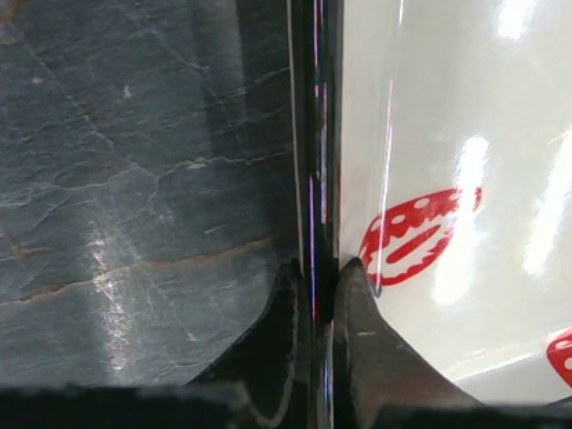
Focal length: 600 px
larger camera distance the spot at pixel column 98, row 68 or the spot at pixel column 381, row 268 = the spot at pixel column 381, row 268
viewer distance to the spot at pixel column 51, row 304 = 14.3 cm
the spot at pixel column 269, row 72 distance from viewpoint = 11.6 cm
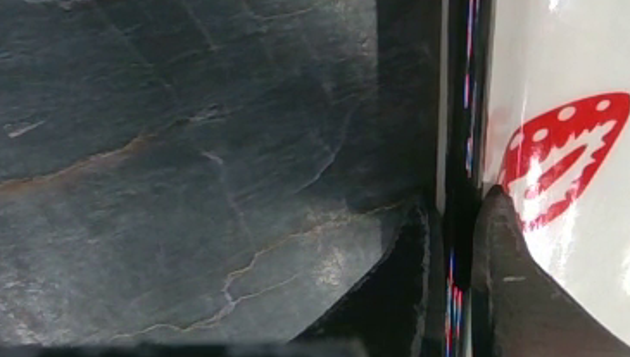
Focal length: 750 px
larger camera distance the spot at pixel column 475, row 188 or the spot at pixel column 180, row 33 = the spot at pixel column 475, row 188
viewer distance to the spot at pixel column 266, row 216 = 14.0 cm
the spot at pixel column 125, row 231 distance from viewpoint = 13.2 cm
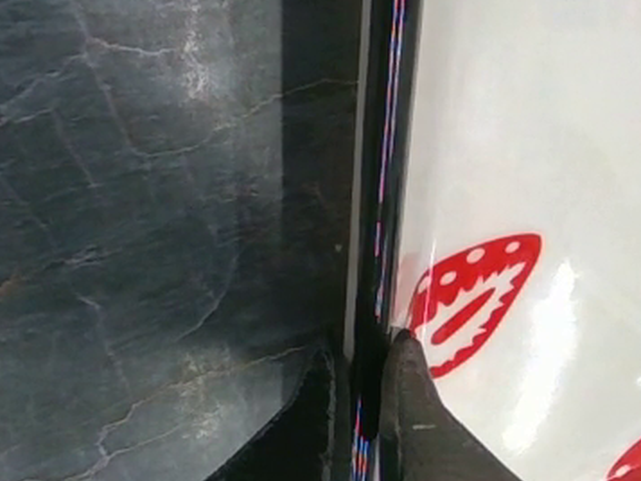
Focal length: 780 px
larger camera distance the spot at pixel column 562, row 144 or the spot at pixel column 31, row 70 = the spot at pixel column 562, row 144
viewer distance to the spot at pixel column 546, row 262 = 16.5 cm
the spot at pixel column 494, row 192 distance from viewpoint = 14.8 cm
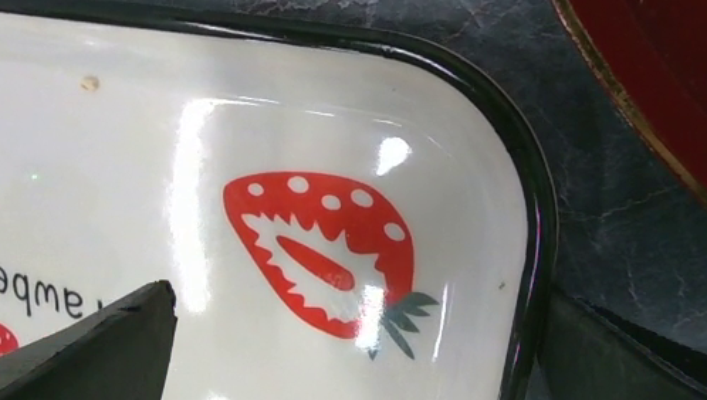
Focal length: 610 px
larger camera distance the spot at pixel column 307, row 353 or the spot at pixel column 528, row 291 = the spot at pixel column 307, row 353
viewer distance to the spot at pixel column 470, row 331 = 16.2 cm
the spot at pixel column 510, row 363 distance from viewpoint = 15.6 cm
